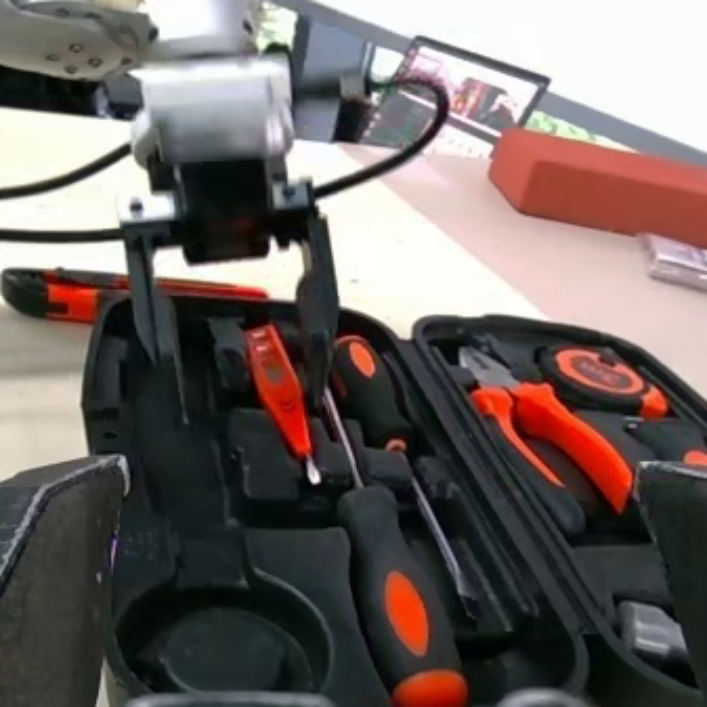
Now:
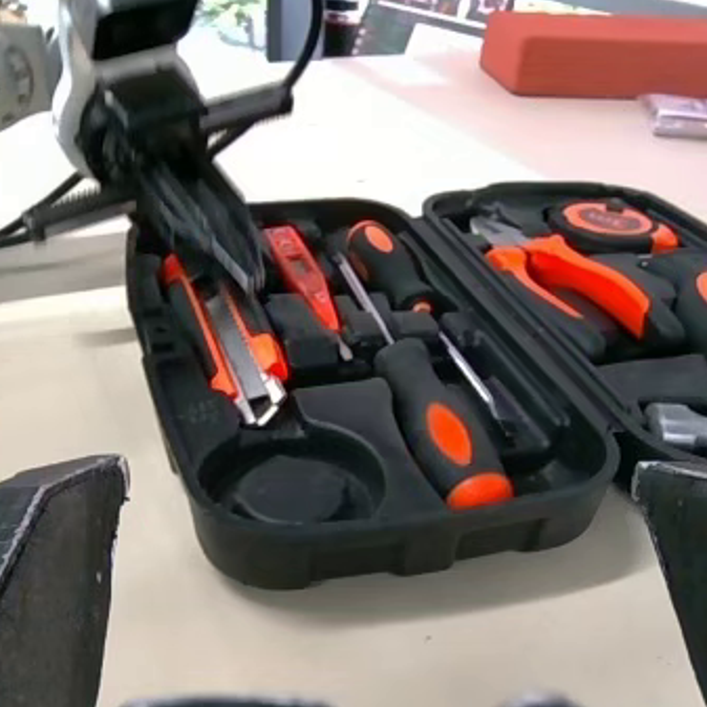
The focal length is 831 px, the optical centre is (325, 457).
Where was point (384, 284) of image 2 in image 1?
[361, 411]
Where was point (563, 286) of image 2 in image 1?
[547, 440]
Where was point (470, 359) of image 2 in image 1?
[440, 515]
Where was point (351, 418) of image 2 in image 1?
[302, 575]
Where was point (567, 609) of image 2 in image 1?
out of view
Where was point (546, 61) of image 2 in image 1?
[553, 185]
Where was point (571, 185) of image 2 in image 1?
[566, 328]
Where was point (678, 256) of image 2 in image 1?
[667, 426]
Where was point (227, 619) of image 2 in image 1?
out of view
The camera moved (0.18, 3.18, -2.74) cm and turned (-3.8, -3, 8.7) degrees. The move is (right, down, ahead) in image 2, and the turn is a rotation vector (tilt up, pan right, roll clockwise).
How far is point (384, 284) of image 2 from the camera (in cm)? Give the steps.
Same point in image 1: (361, 411)
Lens distortion: small
Without the rotation = (361, 411) rotated by (3.8, 3, -8.7) degrees = (393, 347)
Parallax in y = 347 - 284 = 63 px
Pixels from centre = 347 - 457 = -110 px
Depth = (focal length * move down - pixels from centre * move ahead) / parallax = (831 * 3.18 - (-110) * (-2.74)) / 63 = (2642.58 - 301.4) / 63 = 2341.18 / 63 = 37.2 cm
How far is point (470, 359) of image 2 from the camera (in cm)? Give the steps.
Same point in image 1: (440, 515)
Lens distortion: small
Without the rotation = (440, 515) rotated by (3.8, 3, -8.7) degrees = (488, 439)
Parallax in y = 439 - 359 = 80 px
Pixels from centre = 439 - 457 = -18 px
Depth = (focal length * move down - pixels from centre * move ahead) / parallax = (831 * 3.18 - (-18) * (-2.74)) / 80 = (2642.58 - 49.32) / 80 = 2593.26 / 80 = 32.4 cm
